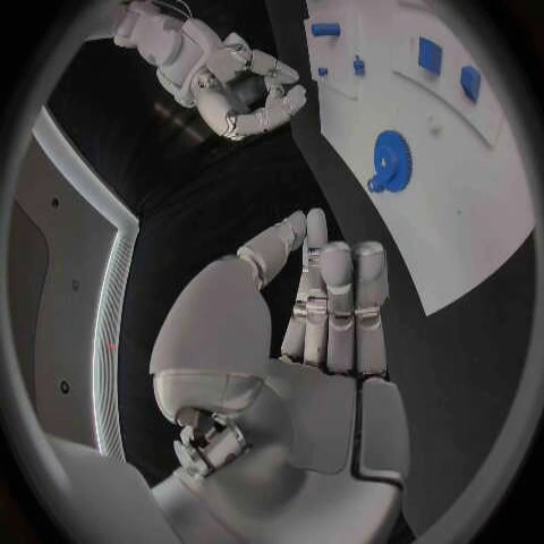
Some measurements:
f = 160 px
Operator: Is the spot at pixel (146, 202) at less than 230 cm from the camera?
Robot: yes
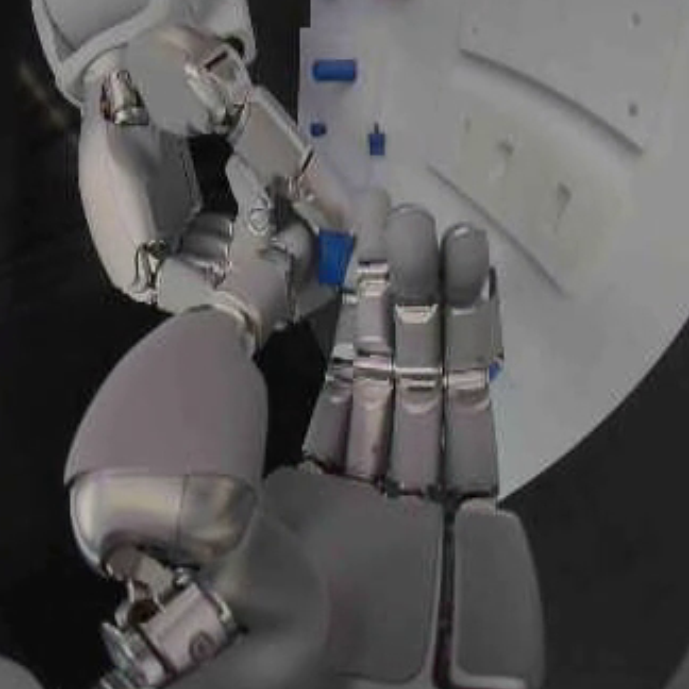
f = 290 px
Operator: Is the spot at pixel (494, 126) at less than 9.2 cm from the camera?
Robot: no
